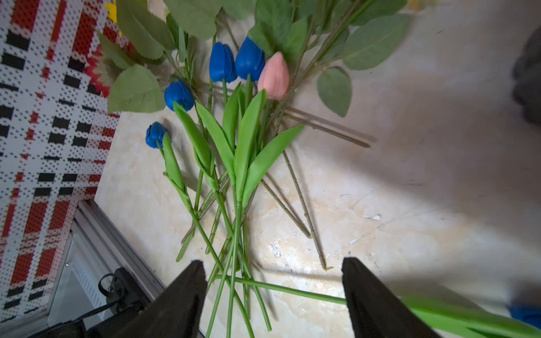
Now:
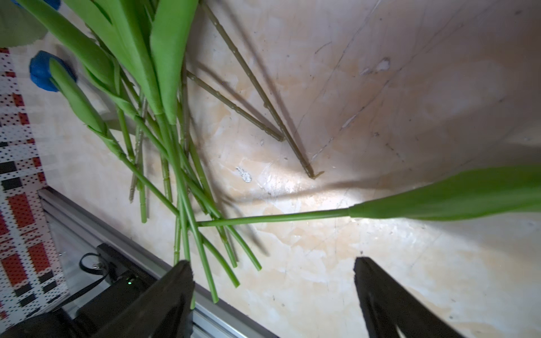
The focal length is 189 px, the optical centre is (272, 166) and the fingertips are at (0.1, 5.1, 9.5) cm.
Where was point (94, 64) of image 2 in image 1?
[203, 153]
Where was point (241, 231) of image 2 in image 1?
[261, 293]
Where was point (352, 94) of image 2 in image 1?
[358, 226]
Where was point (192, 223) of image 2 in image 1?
[228, 276]
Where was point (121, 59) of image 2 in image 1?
[225, 160]
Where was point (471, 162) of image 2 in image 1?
[421, 290]
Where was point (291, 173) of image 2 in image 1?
[311, 261]
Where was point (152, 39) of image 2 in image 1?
[252, 163]
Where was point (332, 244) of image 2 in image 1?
[330, 323]
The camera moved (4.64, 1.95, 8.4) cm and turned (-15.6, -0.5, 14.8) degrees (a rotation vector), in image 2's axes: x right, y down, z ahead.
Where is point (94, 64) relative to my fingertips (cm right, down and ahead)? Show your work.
In image 1: (203, 153)
Lens distortion: small
Without the rotation = (203, 153) rotated by (15.6, 0.5, -14.8) degrees = (194, 119)
Disparity in x = 194 − 94 = 100 px
Pixels from centre = 194 − 272 = -78 px
Depth = (focal length × move right − pixels from centre × move ahead) / disparity = (189 × 4.64 − (-78) × 8.4) / 100 = (876.96 − (-655.2)) / 100 = 1532.16 / 100 = 15.3 cm
Right of the camera ≈ -14.4 cm
Down from the camera ≈ -7.7 cm
From the fingertips = (right, down, depth) − fingertips = (-14.4, -7.7, 15.3) − (0.1, 5.1, 9.5) = (-14.5, -12.8, 5.8) cm
Between the fingers? no
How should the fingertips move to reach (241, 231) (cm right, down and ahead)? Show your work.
In image 1: (261, 293)
Lens distortion: small, but non-square pixels can throw off triangulation
Estimated depth ≈ 18.0 cm
Right of the camera ≈ -2.9 cm
Down from the camera ≈ 5.8 cm
From the fingertips = (right, down, depth) − fingertips = (-2.9, 5.8, 18.0) − (0.1, 5.1, 9.5) = (-3.0, 0.7, 8.5) cm
Between the fingers? no
